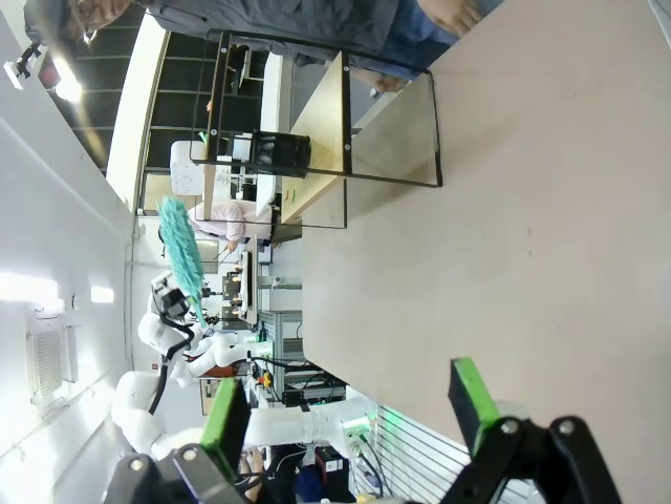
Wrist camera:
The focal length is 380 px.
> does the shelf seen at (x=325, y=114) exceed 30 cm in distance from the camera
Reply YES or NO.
YES
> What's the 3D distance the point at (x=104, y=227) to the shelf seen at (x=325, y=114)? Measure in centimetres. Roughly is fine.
452 cm
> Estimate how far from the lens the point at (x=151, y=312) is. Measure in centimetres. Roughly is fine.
114 cm
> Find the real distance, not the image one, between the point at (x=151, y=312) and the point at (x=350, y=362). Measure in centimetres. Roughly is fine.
71 cm
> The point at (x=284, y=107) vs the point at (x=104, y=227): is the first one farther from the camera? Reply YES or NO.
NO
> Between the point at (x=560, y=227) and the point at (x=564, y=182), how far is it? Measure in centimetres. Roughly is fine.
5 cm
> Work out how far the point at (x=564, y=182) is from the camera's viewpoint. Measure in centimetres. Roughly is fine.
34 cm
